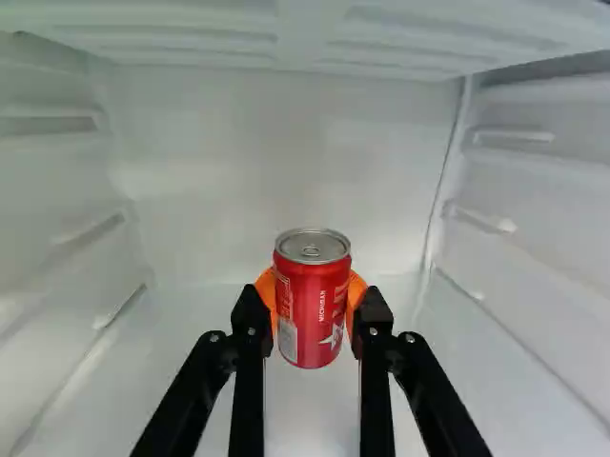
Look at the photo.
Of the two, pixel x=51, y=180 and pixel x=252, y=338, which is closest to the camera?
Options: pixel x=51, y=180 | pixel x=252, y=338

pixel x=252, y=338

depth from camera for pixel x=215, y=347
Options: 117 mm | 57 mm

117 mm

I wonder if pixel x=252, y=395 is further away from the camera than pixel x=567, y=305.
Options: No | Yes

No

Is pixel x=196, y=380 more distant from the camera than 59 mm?
Options: No | Yes

Yes

the depth at pixel x=193, y=376?
Options: 336 mm | 184 mm | 614 mm | 101 mm

101 mm

Calculate the distance from pixel x=567, y=305 to pixel x=215, y=347.
Options: 268 mm | 405 mm | 177 mm

268 mm

For the log: distance between pixel x=51, y=180 and pixel x=193, y=376?
Options: 367 mm | 224 mm

224 mm

How far apart, point to point, are pixel x=252, y=395 and pixel x=252, y=338?
Options: 31 mm | 61 mm | 122 mm | 16 mm

31 mm

